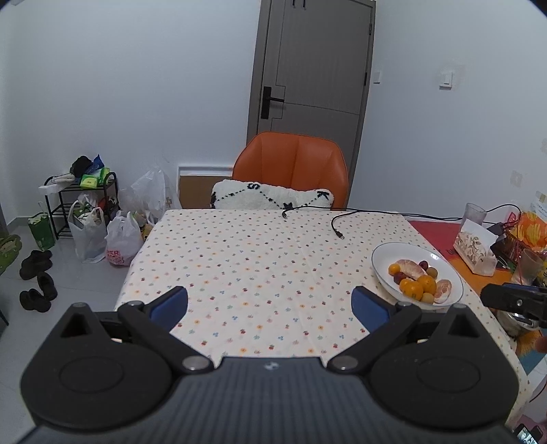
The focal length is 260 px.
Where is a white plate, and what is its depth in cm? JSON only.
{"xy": [388, 253], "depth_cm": 50.1}
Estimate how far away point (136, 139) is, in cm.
159.0
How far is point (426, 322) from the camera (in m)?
0.08
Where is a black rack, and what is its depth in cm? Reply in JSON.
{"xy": [61, 210], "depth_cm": 163.0}
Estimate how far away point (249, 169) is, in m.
1.03
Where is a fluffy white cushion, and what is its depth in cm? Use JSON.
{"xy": [230, 195], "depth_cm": 96.7}
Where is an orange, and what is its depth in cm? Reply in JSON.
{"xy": [428, 282], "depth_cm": 39.3}
